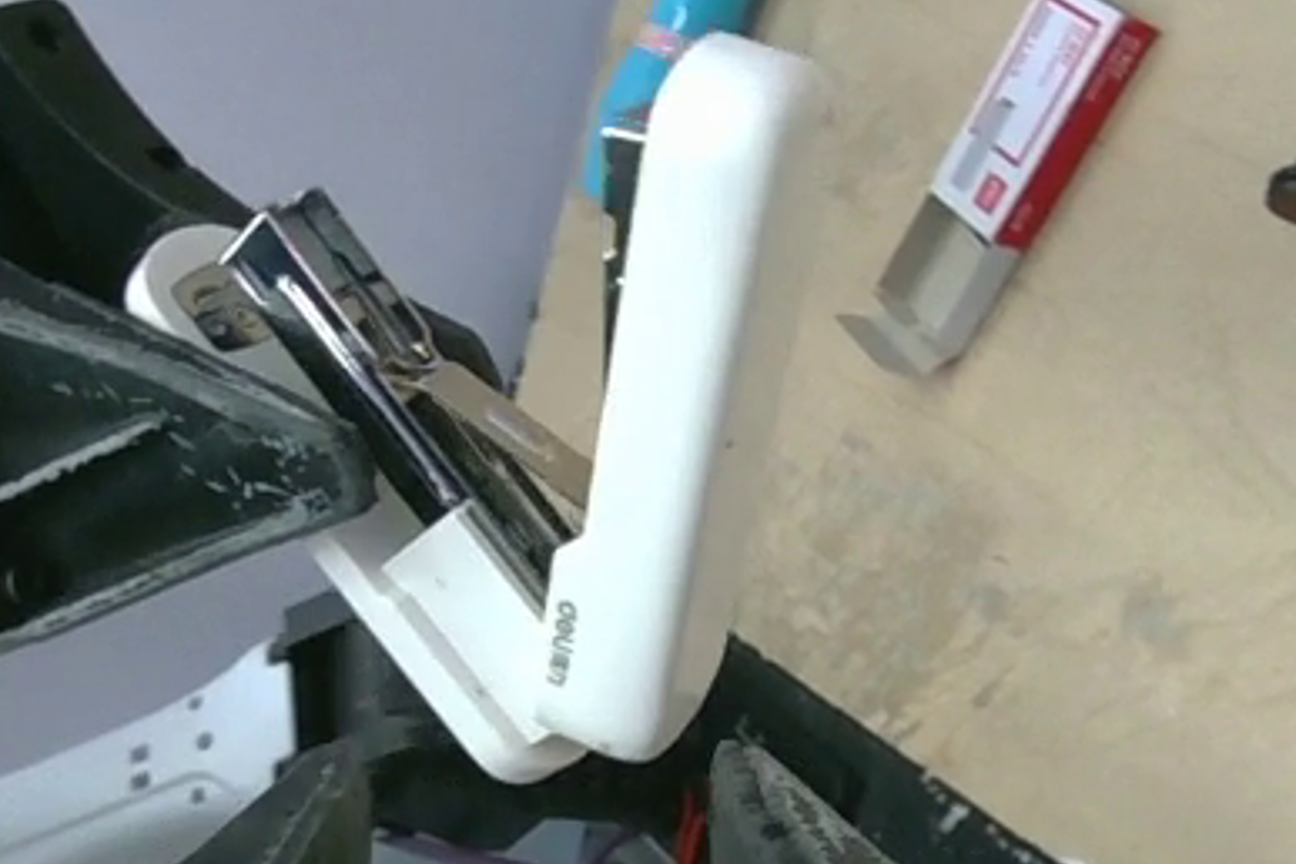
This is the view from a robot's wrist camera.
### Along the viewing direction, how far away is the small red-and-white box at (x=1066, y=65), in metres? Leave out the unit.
0.395

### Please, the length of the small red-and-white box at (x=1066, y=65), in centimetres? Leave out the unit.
11.8

